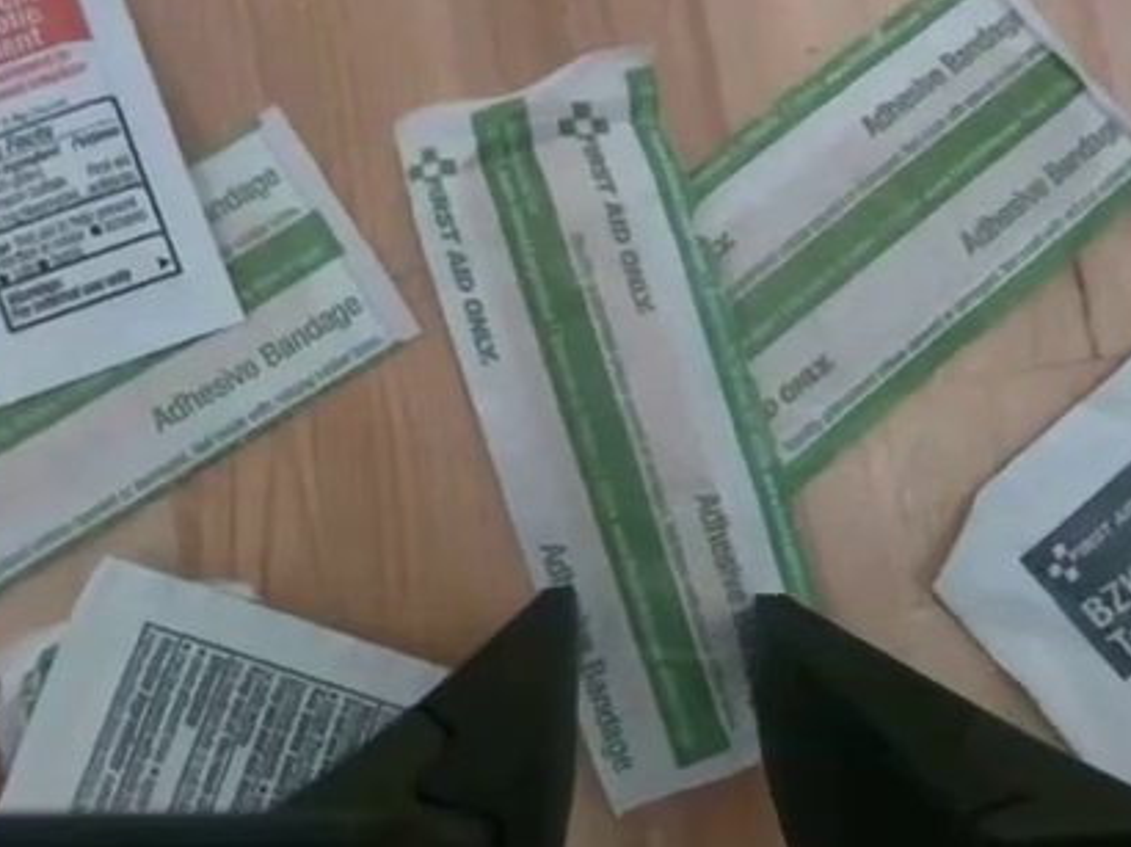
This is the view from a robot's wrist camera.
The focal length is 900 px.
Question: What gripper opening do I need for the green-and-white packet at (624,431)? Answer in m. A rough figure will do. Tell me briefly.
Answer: 0.03m wide.

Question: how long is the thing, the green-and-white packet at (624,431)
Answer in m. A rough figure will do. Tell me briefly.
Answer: I make the green-and-white packet at (624,431) about 0.09m.

